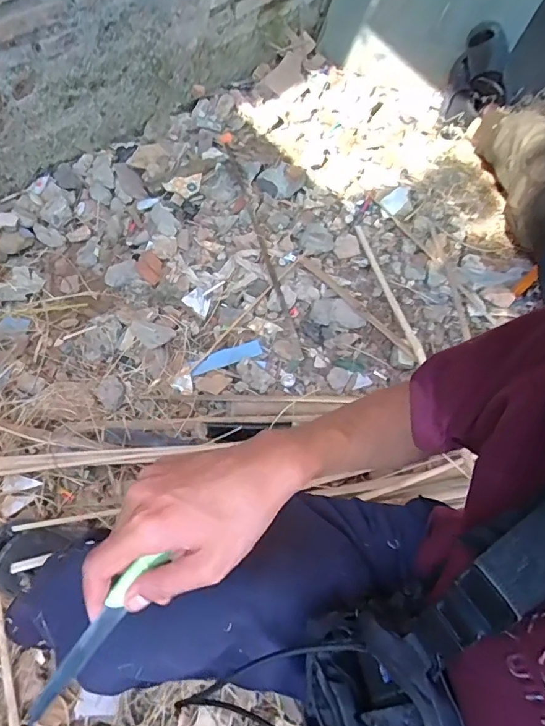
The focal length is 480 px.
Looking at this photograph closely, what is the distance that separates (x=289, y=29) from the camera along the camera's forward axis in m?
2.02

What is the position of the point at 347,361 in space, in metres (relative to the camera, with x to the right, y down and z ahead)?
(0.182, -0.004, 1.220)

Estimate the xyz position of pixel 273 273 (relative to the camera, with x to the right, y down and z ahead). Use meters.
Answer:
(-0.003, -0.247, 1.338)

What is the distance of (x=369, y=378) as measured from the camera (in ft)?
3.94

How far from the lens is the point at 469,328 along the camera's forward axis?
134.4 cm

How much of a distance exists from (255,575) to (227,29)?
1958 millimetres

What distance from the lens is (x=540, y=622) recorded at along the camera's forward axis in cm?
30.9

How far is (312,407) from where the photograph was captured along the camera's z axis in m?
1.08

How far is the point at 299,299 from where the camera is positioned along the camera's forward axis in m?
1.31

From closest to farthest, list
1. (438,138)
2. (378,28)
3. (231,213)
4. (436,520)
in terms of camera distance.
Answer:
(436,520)
(231,213)
(438,138)
(378,28)

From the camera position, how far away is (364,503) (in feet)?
2.12

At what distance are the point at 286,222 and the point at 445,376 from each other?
116.4 centimetres

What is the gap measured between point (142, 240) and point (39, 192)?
1.197 feet

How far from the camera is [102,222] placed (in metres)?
1.40

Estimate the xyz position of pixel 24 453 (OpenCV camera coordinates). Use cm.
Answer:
(-51.8, 18.9, 96.1)

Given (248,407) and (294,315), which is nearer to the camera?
(248,407)

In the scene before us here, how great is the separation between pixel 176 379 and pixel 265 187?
74.2 centimetres

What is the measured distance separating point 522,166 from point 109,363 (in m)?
1.18

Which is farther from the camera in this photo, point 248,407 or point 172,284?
point 172,284

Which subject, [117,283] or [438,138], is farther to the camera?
[438,138]

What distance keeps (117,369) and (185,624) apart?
807 mm

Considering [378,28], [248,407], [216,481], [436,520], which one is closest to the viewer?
[216,481]

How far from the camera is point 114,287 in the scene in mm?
1243
